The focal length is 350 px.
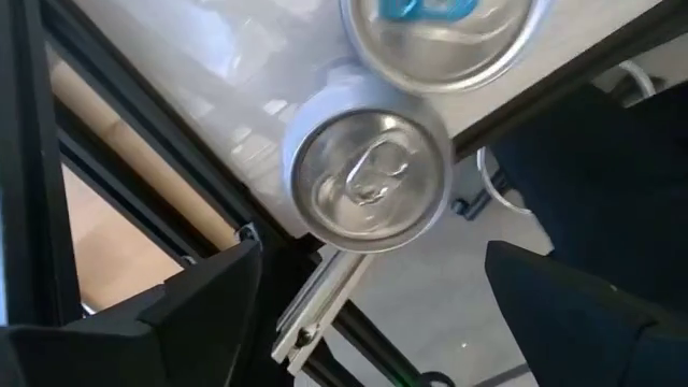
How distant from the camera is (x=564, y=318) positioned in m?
0.074

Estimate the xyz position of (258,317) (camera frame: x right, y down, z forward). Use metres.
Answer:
(-0.049, 0.067, 0.193)

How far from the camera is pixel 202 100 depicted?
229mm

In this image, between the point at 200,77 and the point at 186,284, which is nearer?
the point at 186,284

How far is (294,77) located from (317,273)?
12.3 cm

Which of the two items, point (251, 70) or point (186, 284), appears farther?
point (251, 70)

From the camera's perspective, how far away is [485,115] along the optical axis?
9.20 inches

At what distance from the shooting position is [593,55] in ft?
0.711

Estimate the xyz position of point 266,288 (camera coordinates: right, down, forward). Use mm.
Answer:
(-50, 57, 217)

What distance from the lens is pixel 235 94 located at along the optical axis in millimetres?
227

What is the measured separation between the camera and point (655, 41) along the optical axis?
216 mm

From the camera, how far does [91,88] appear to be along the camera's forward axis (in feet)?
0.678

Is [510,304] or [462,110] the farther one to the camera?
[462,110]

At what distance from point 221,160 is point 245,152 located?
0.059ft

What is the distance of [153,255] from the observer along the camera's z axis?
26.6cm

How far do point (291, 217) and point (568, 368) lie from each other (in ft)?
0.714

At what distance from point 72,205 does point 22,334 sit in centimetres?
26.0
